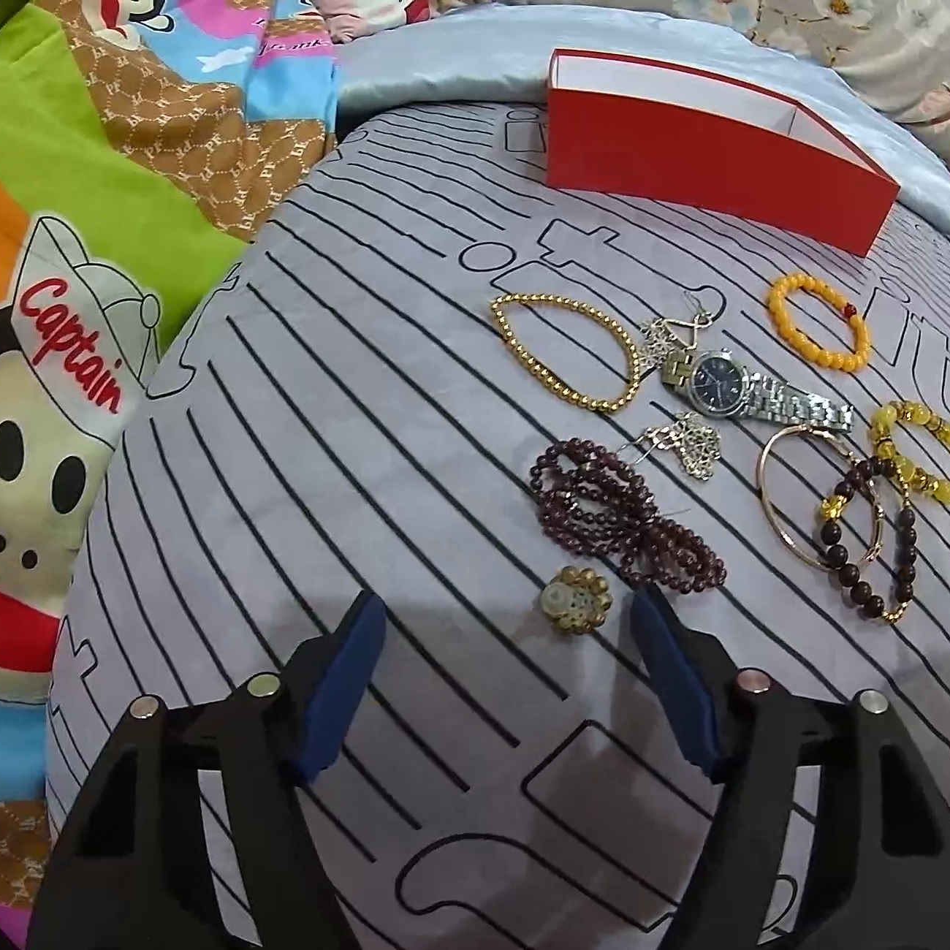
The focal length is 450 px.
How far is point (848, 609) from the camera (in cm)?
11.5
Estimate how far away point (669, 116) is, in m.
0.17
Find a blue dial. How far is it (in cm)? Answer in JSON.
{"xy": [717, 384], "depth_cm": 14.8}
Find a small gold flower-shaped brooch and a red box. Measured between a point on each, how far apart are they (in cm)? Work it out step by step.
Small gold flower-shaped brooch: at (575, 598), depth ~ 12.0 cm
Red box: at (636, 126), depth ~ 17.9 cm
Gap in the image plane ~ 22.6 cm
Depth gap = 17.9 - 12.0 = 5.9 cm
Total distance = sqrt(gap in the image plane**2 + depth gap**2) = sqrt(22.6**2 + 5.9**2) = 23.4 cm
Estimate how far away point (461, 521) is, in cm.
13.5
